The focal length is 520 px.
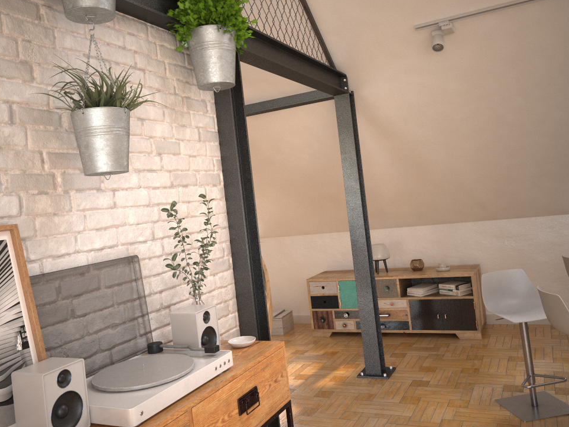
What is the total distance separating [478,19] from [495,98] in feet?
2.53

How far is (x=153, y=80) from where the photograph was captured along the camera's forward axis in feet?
7.30

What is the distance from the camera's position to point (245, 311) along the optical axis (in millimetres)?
2651

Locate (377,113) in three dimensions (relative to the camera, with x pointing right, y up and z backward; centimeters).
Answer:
(82, 88, -458)

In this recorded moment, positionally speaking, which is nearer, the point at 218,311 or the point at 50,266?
the point at 50,266

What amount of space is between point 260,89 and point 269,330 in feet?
8.30

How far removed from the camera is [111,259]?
188cm

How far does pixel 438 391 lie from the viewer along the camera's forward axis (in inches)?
155

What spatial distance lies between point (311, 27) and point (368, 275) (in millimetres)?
2026

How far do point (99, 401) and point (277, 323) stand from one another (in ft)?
15.3

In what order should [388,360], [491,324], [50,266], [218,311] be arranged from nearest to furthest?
[50,266]
[218,311]
[388,360]
[491,324]

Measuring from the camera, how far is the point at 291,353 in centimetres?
531

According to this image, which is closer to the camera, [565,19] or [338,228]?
[565,19]

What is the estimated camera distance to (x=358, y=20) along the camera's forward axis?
152 inches

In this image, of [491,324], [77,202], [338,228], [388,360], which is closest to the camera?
[77,202]

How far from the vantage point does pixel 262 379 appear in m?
1.93

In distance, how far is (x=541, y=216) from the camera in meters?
5.29

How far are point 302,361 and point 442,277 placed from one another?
1591mm

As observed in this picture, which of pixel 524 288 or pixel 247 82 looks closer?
pixel 524 288

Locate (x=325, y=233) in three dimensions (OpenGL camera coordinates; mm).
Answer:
(498, -244, -6328)

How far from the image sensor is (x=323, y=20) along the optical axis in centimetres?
391

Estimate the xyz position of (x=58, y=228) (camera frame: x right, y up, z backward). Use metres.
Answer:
(-0.75, -0.05, -1.73)

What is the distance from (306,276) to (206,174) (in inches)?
162
